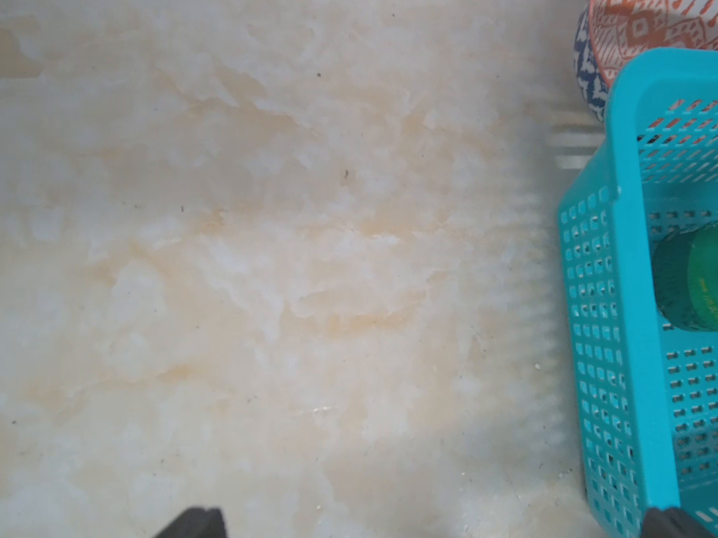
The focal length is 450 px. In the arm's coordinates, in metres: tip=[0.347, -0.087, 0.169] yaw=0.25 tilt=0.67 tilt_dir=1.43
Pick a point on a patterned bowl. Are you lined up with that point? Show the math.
Patterned bowl: pixel (662, 0)
Spot straight below the gripper: (333, 401)
Error right in the picture ~ 0.189 m
Error up in the picture ~ 0.224 m
Picture right, in the arm's axes = (cos(yaw), sin(yaw)) = (cos(0.25), sin(0.25)) = (0.969, 0.247)
Picture up, in the arm's axes = (-sin(yaw), cos(yaw)) = (-0.247, 0.969)
Move = error right * picture right + error up * picture up = 0.189 * (0.969, 0.247) + 0.224 * (-0.247, 0.969) = (0.128, 0.264) m
Target = tip + move = (0.347, -0.087) + (0.128, 0.264) = (0.475, 0.177) m
Distance to move = sqrt(0.128**2 + 0.264**2) = 0.293 m
Lined up (within 0.02 m)? 0.293 >= 0.02, so no
